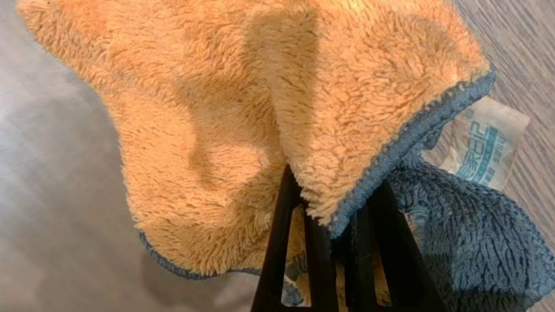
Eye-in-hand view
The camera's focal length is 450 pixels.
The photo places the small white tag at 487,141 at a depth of 9.6 inches.
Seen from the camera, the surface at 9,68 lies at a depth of 8.5 inches.
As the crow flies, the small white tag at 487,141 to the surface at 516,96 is 1.5 inches.
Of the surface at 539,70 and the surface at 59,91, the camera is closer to the surface at 59,91.
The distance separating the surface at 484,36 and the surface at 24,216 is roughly 10.4 inches.
